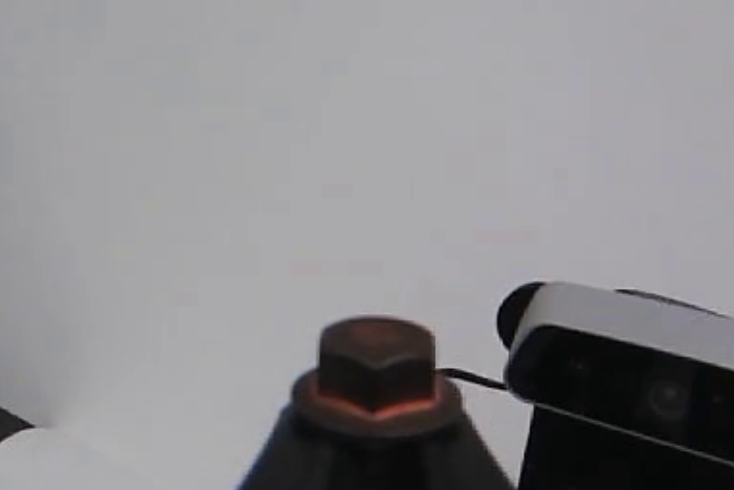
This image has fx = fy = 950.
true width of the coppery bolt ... 13 mm
